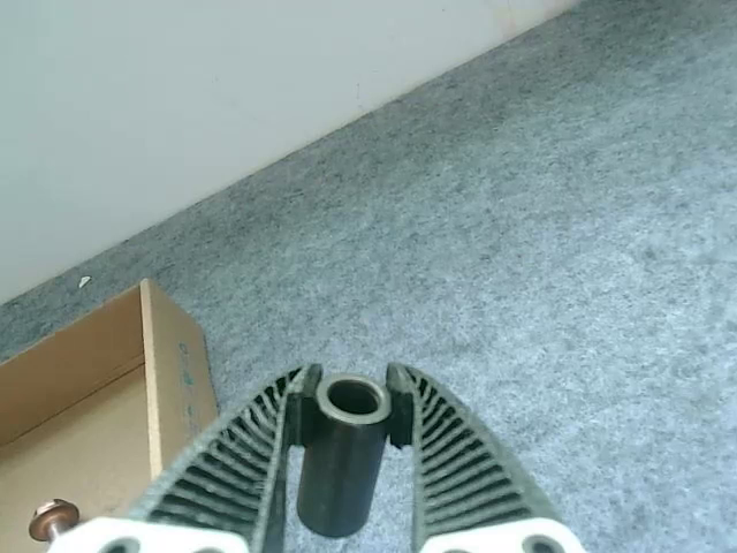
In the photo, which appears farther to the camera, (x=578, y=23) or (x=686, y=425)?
(x=578, y=23)

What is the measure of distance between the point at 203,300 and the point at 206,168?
132 millimetres

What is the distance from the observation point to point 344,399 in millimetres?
123

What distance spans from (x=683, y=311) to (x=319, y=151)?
290mm

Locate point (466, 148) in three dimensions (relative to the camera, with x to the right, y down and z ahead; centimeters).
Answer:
(5.7, -8.7, 34.9)

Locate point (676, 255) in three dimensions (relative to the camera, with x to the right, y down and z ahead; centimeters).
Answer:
(13.4, -1.0, 23.7)

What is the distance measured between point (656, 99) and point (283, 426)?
12.20 inches

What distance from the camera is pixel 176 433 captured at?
0.23m

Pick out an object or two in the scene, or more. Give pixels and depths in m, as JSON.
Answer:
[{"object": "black sleeve", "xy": [340, 455], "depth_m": 0.113}]

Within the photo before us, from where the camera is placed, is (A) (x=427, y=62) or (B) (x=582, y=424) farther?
(A) (x=427, y=62)

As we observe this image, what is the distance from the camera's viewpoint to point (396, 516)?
0.675 feet

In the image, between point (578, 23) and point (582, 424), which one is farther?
point (578, 23)

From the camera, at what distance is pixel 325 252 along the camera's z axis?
33.1cm

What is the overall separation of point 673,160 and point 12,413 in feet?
1.30

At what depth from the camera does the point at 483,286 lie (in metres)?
0.27

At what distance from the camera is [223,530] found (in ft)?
0.25

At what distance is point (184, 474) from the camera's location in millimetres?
83

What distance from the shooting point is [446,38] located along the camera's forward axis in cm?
41.1
